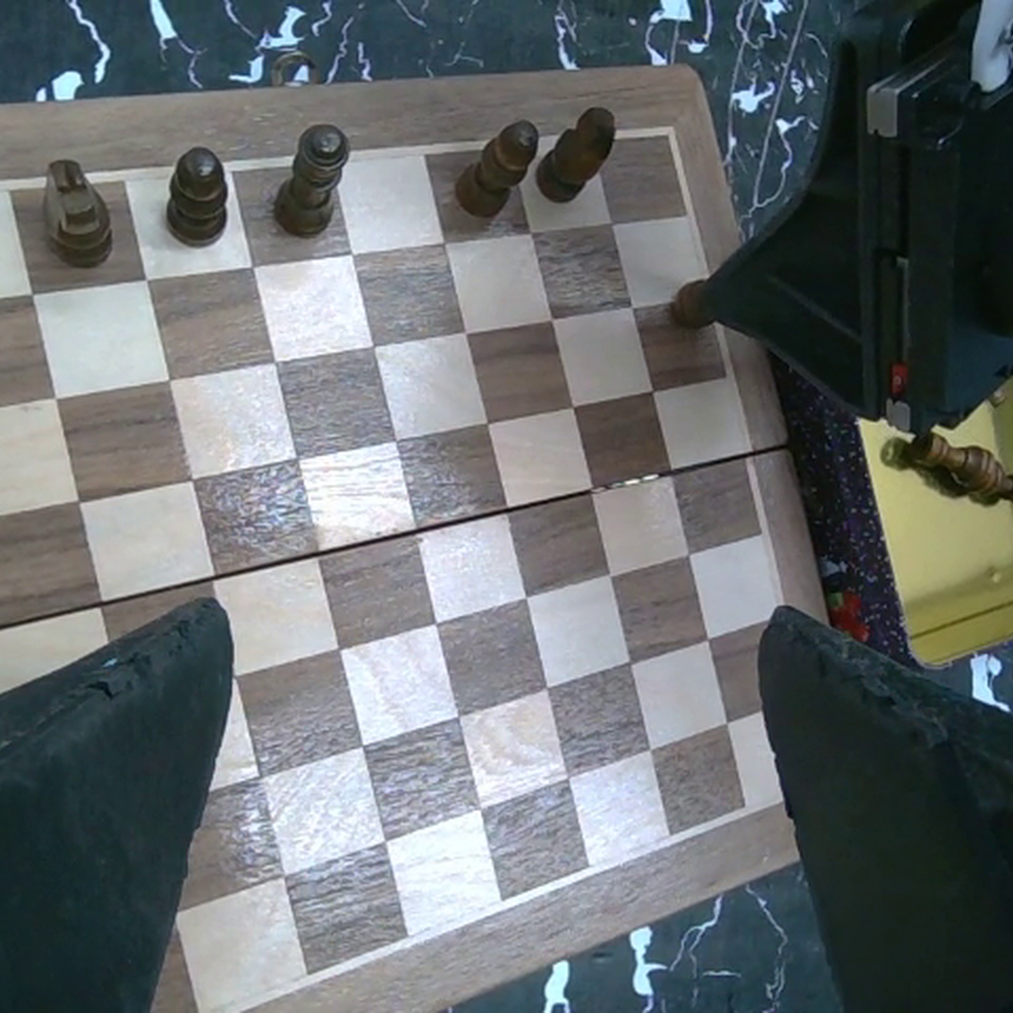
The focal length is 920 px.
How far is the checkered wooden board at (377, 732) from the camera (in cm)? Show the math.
Physical size ≈ 11.9 cm
Opposite edges: (335, 550), (425, 932)
Apparent size = sqrt((425 - 335)^2 + (932 - 550)^2) = 392 px
Depth = focal length * physical size / apparent size = 920 * 11.9 / 392 = 27.9 cm
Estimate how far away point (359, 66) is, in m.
0.32
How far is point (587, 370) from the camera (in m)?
0.31
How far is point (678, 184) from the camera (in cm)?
32.5
